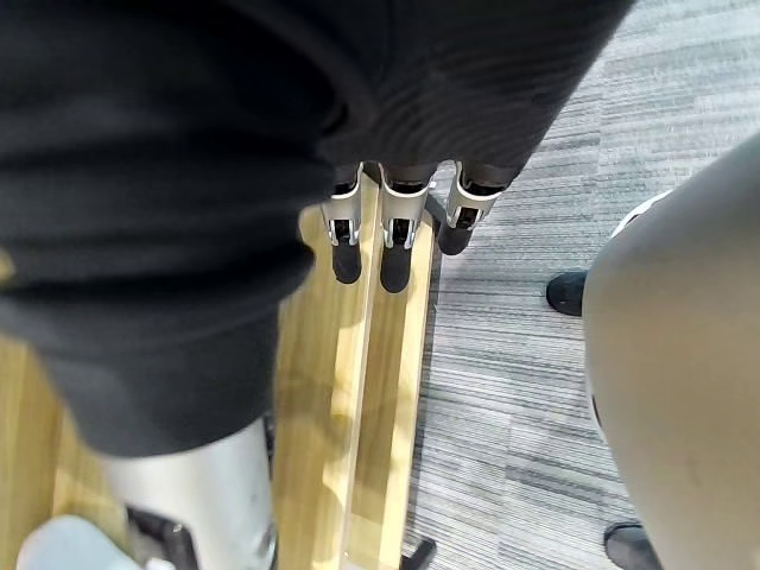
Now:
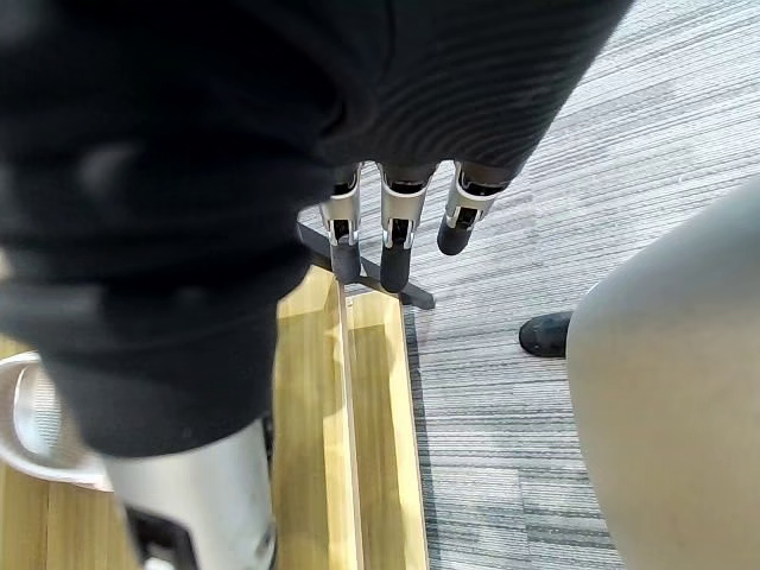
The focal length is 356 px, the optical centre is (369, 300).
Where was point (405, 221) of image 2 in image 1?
on the gripper
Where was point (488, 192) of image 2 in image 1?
on the gripper
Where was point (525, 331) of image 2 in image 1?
[554, 285]
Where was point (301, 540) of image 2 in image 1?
[300, 435]
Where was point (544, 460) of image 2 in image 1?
[539, 411]
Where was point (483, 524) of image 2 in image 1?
[466, 456]
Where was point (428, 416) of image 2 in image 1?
[435, 352]
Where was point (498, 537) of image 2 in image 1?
[477, 470]
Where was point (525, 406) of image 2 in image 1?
[534, 359]
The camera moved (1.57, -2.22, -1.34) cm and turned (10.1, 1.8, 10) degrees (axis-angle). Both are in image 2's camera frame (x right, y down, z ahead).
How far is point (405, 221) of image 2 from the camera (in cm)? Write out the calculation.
Same point in image 1: it moves with the camera, so can't triangulate
Estimated depth ≈ 15.6 cm
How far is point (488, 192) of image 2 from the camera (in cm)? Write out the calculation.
Same point in image 1: it moves with the camera, so can't triangulate
Estimated depth ≈ 12.9 cm
